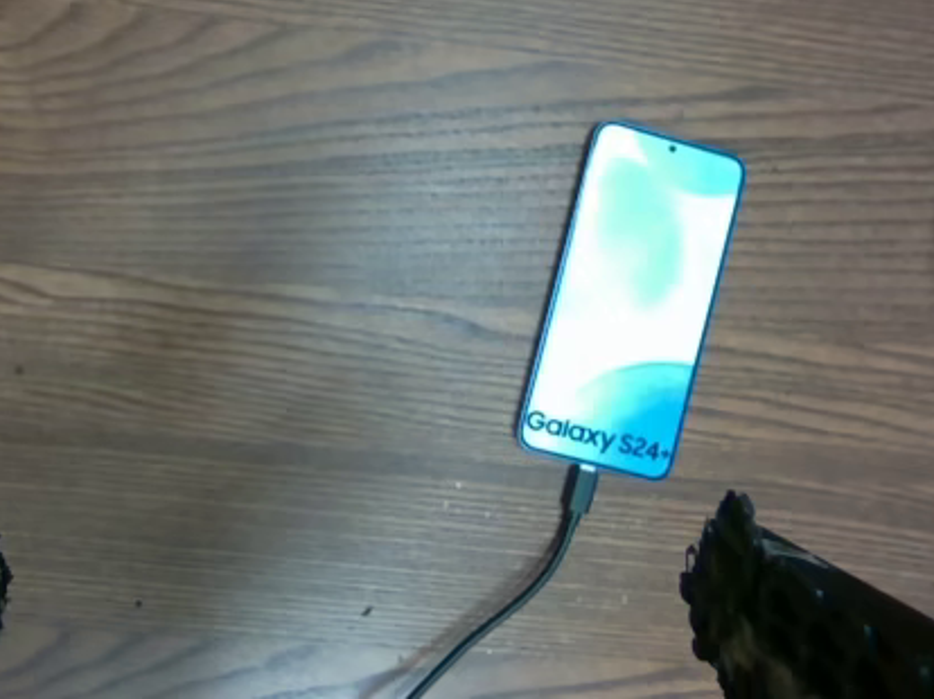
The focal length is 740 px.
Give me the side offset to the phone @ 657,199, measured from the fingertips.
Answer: Right by 13.8 cm.
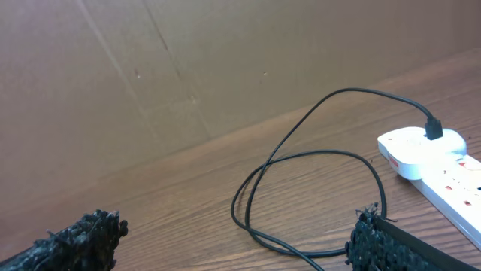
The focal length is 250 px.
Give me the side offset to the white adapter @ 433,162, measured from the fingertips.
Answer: Right by 20.5 cm.
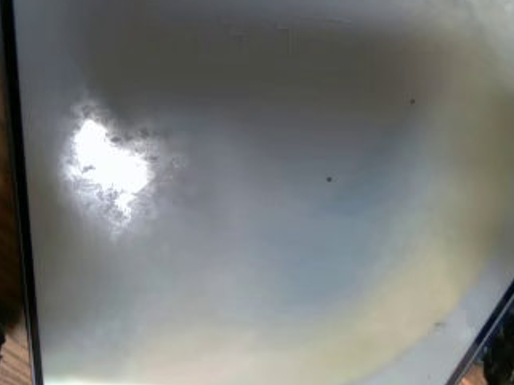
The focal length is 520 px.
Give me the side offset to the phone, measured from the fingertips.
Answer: Right by 1.2 cm.
